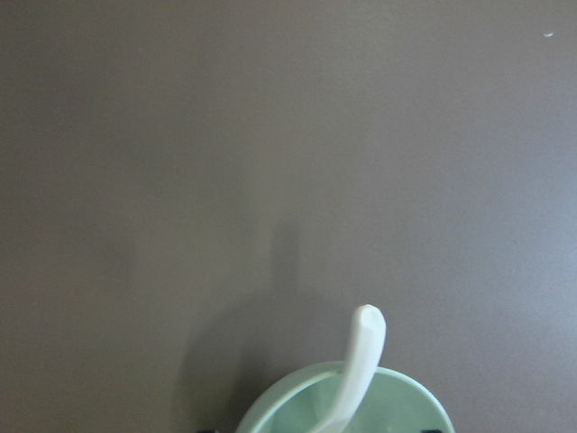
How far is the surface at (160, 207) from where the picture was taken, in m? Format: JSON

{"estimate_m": 0.240}

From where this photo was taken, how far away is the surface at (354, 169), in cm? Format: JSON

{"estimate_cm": 28.0}

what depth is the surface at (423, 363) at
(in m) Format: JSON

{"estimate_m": 0.292}

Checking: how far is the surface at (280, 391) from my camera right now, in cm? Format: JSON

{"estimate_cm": 22.7}

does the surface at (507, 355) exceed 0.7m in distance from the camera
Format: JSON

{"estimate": false}

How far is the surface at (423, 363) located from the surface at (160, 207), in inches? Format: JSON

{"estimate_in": 8.1}

